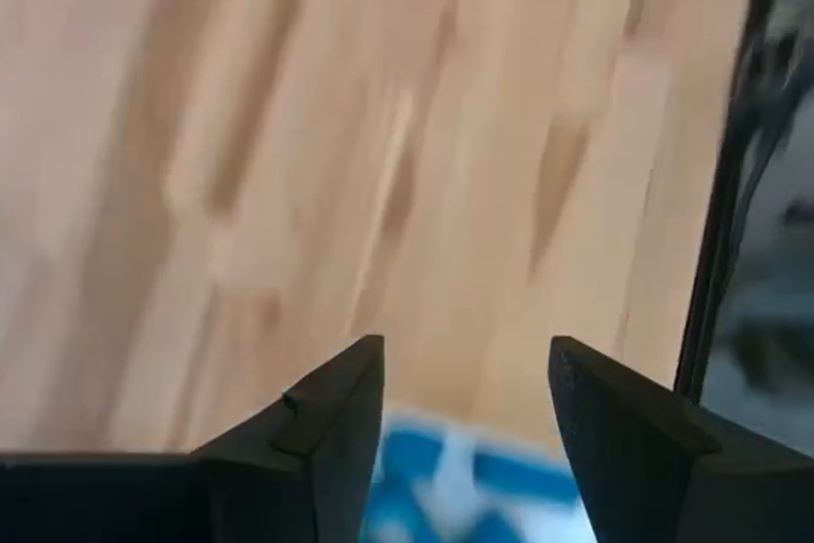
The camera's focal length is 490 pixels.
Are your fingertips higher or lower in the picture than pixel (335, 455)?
higher
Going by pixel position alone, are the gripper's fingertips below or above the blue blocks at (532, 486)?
above
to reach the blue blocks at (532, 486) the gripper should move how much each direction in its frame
right: 0.055 meters, down: 0.177 meters and forward: 0.151 meters
